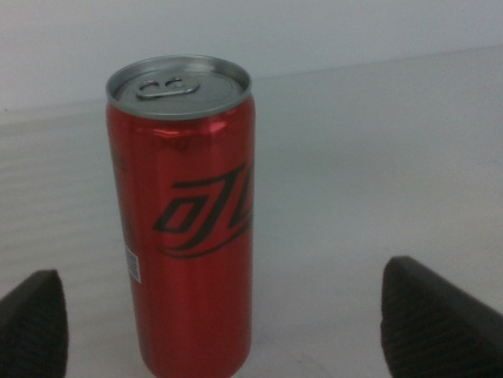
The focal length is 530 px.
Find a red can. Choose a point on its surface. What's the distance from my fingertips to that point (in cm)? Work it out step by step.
Where the fingertips would meet: at (226, 305), depth: about 11.9 cm
Red can: at (183, 214), depth: about 18.9 cm
Forward = object depth - fingertip depth = 18.9 - 11.9 = 7.0 cm
Right of the fingertips: about -1.3 cm
Down from the fingertips: about -1.4 cm
Total distance = sqrt(forward^2 + right^2 + down^2) = sqrt(7.0^2 + (-1.3)^2 + (-1.4)^2) = 7.3 cm
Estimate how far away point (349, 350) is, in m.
0.269
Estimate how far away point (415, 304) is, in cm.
10.1
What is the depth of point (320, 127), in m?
0.491
